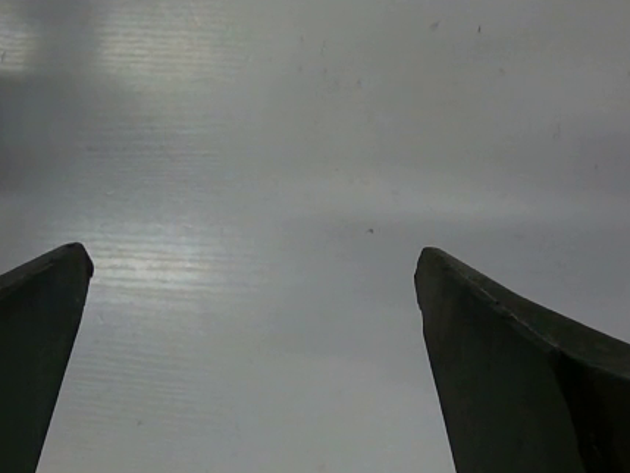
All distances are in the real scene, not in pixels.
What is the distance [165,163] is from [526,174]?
6.79 inches

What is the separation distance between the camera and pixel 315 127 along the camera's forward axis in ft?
0.895

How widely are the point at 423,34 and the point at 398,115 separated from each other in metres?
0.038

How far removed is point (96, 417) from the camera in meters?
0.313

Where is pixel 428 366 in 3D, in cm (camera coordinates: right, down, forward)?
(5.6, 6.4, 29.9)

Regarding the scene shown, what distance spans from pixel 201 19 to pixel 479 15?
128 millimetres

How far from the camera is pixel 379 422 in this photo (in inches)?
12.07

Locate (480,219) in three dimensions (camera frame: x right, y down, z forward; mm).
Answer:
(78, -8, 280)

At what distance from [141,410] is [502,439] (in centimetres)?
25.2

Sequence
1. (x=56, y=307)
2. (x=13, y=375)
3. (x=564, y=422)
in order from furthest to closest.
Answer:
1. (x=56, y=307)
2. (x=13, y=375)
3. (x=564, y=422)

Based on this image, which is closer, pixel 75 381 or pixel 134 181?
pixel 134 181

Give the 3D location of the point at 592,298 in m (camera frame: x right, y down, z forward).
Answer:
(0.131, 0.029, 0.287)

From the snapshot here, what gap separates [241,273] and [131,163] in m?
0.078

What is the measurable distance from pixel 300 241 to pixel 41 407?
0.576ft

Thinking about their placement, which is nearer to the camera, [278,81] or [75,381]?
[278,81]

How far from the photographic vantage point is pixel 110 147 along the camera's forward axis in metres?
0.279

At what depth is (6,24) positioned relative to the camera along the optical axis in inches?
10.48

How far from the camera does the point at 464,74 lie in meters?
0.265

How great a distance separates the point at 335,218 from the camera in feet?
0.927

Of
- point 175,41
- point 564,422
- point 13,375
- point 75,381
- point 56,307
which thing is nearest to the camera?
point 564,422

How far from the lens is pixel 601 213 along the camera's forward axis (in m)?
0.277

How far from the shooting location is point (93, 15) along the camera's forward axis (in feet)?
0.866

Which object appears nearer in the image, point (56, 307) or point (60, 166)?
point (56, 307)
